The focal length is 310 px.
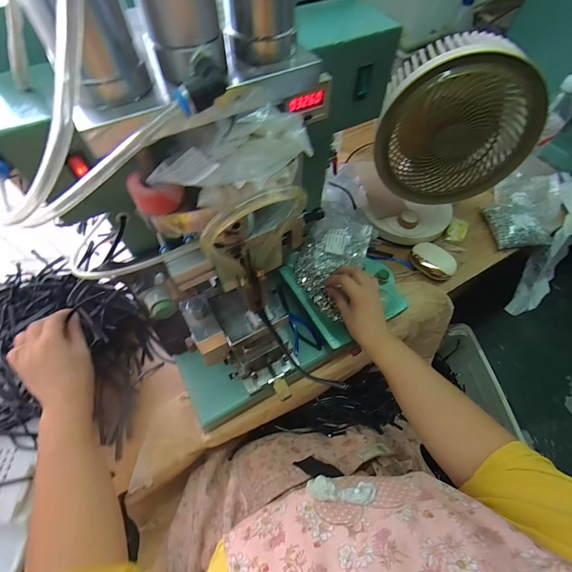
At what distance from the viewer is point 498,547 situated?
0.228m

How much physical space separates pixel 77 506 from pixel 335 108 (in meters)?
0.486

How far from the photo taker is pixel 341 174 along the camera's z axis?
0.699m

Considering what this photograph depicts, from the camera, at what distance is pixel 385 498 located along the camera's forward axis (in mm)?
286

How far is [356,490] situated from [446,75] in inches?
20.10

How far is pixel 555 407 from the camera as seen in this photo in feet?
4.057

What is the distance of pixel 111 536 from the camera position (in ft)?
1.087

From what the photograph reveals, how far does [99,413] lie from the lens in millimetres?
460

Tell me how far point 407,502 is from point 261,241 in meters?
0.264

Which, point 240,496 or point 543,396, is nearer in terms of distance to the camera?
point 240,496

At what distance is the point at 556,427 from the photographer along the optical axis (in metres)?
1.197

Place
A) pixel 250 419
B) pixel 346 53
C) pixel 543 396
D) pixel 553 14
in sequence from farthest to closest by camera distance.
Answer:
pixel 543 396
pixel 553 14
pixel 250 419
pixel 346 53

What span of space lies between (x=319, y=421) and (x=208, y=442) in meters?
0.208

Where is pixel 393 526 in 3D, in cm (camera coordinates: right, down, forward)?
(8.6, 19.3, 24.7)

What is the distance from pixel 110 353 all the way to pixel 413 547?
18.53 inches

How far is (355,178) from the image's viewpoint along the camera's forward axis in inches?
27.17

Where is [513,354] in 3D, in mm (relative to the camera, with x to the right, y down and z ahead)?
(967, 290, 1310)

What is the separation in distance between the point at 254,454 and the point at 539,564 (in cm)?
35.3

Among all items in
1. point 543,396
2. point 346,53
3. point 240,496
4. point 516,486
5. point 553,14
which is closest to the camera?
point 346,53

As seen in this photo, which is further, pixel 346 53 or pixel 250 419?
pixel 250 419

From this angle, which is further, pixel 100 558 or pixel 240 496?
pixel 240 496

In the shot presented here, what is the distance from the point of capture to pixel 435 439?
1.281 ft

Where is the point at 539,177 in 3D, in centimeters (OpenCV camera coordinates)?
(57.5, -24.6, 70.1)
